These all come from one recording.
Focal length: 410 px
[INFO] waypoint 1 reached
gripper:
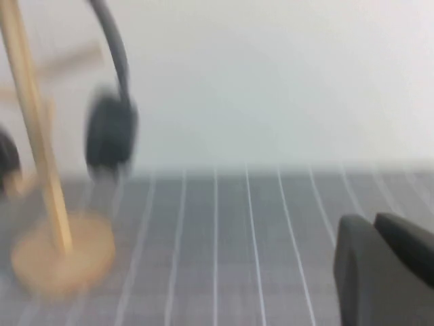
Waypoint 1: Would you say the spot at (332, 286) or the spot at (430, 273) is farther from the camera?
The spot at (332, 286).

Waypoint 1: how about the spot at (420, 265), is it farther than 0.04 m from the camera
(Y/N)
Y.

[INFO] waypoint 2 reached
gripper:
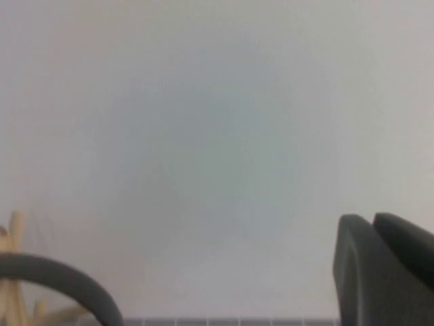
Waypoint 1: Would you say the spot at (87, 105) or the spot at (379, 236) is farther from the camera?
The spot at (87, 105).

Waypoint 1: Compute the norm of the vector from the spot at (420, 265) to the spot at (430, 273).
0.004 m.

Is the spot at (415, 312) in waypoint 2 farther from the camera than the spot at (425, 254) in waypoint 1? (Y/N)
N.

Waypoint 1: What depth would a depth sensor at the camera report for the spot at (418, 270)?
0.085 m.

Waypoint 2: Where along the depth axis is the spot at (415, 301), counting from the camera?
0.073 m.

